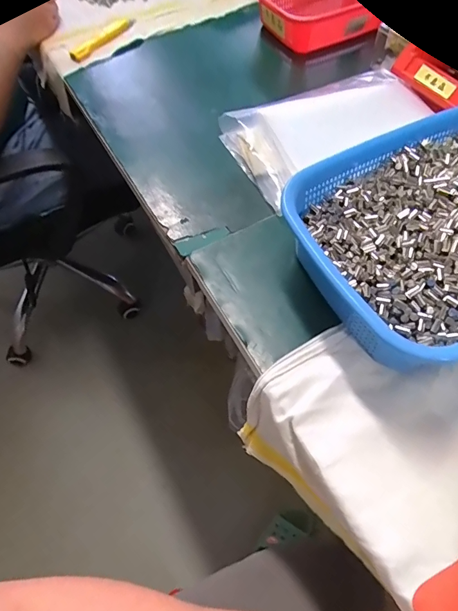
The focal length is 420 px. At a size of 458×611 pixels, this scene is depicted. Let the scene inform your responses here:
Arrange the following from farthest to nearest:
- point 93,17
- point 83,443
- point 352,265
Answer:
point 83,443
point 93,17
point 352,265

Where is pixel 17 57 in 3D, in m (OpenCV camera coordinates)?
(-0.329, -0.386, 0.650)

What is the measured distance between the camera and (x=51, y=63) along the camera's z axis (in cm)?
61.8

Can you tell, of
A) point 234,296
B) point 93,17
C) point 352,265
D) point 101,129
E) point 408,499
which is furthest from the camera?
point 93,17

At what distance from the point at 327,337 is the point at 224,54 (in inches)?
21.90

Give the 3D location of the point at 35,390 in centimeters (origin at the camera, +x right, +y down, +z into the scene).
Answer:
(-58.0, 25.6, 125.2)

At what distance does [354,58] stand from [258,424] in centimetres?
55.6

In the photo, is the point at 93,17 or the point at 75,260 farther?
the point at 75,260

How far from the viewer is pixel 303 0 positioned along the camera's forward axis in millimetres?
687

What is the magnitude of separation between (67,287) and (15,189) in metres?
0.496

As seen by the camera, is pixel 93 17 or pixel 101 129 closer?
pixel 101 129

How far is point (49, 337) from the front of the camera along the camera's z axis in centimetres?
124.9

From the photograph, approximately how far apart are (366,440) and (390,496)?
41 mm

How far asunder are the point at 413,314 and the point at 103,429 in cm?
116.1

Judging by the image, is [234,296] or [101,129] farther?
[101,129]

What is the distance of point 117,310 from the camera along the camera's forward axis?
119.0cm

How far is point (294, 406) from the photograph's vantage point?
13.30 inches

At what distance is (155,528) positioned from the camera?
4.124 feet

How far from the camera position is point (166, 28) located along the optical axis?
0.642 metres

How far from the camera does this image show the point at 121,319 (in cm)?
122.4

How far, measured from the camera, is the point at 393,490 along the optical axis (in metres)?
0.302

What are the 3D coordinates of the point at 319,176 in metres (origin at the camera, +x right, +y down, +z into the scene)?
(0.082, -0.117, 0.379)

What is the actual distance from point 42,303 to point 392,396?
1.117 m
